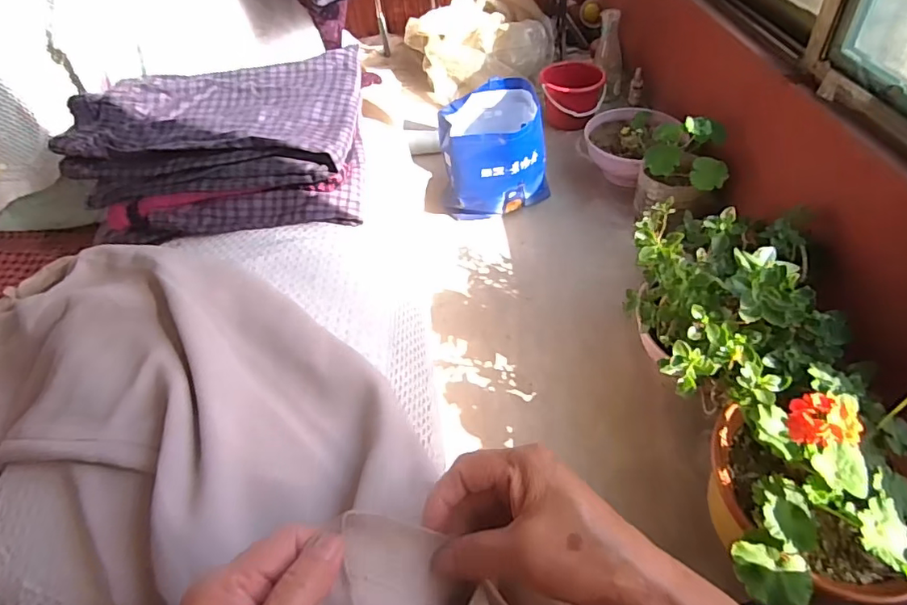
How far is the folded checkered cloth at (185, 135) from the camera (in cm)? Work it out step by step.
Opposite edges: (48, 144), (361, 113)
Physical span ≈ 37.5 cm
Span in the image = √((361 - 48)² + (144 - 113)²) = 315 px
Focal length ≈ 520 px
Depth = focal length × physical span / span in the image = 520 × 37.5 / 315 = 61.9 cm
